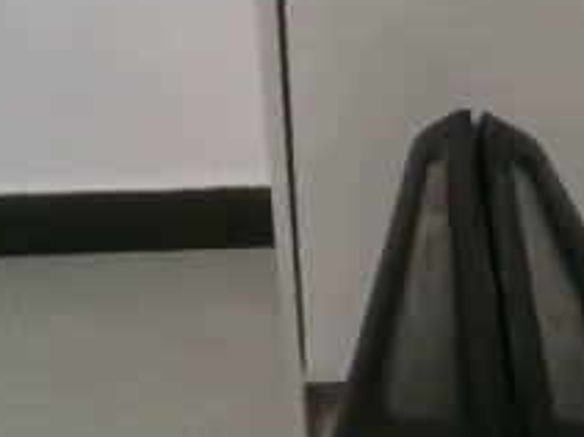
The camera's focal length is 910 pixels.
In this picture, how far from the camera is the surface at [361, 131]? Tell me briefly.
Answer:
Estimated at 43.2 centimeters.
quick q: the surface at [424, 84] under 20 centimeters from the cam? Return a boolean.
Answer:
false
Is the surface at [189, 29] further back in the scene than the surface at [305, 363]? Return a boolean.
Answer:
true
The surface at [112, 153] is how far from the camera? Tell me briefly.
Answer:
Estimated at 79.6 centimeters.
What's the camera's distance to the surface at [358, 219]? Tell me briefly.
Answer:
47.0 centimeters, roughly.
